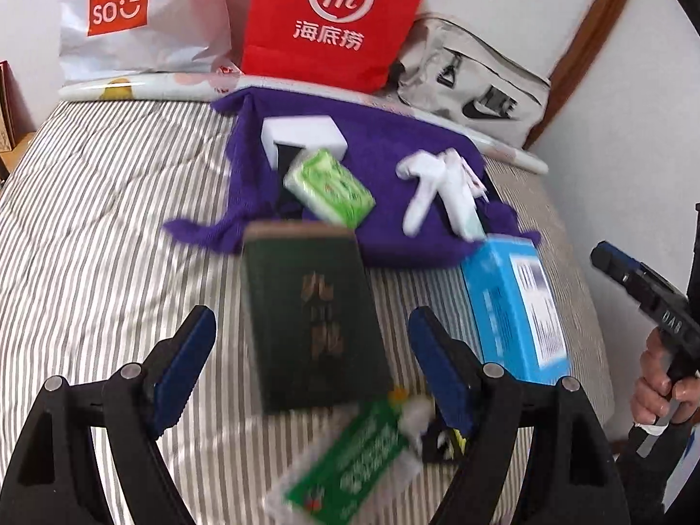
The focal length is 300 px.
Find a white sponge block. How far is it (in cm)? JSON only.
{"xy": [305, 135], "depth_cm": 29.3}
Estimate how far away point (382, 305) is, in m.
0.253
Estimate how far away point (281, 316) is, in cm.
16.2
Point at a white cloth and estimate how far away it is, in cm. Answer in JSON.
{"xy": [457, 198], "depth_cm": 26.5}
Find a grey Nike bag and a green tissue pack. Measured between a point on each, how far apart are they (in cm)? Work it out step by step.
Grey Nike bag: pixel (473, 92), depth ≈ 40.3 cm
Green tissue pack: pixel (330, 187), depth ≈ 25.6 cm
Difference in the image plane ≈ 31.6 cm
Depth difference = 40.3 − 25.6 = 14.7 cm
Total distance = √(difference in the image plane² + depth difference²) = √(31.6² + 14.7²) = 34.9 cm
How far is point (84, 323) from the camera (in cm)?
17.4
